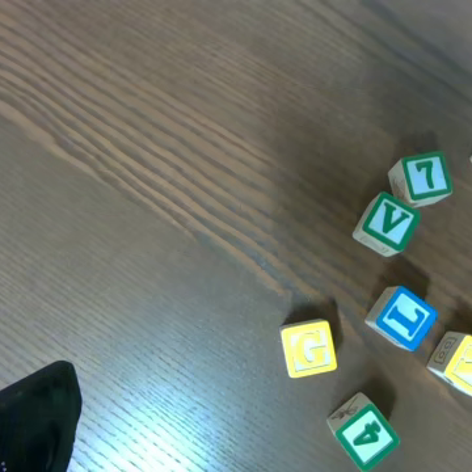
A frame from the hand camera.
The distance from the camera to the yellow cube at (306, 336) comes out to 26 centimetres.
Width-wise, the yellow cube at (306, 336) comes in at 3 centimetres.
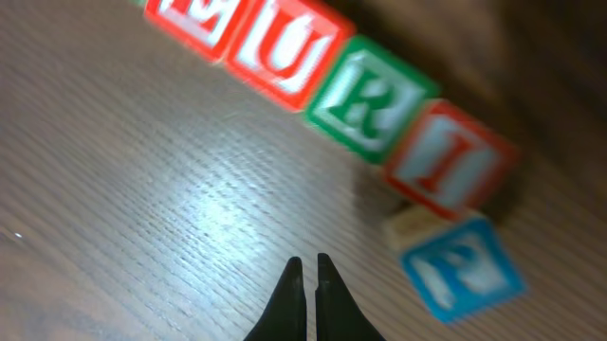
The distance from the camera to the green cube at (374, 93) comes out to 9 centimetres.
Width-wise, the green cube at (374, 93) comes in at 3 centimetres.
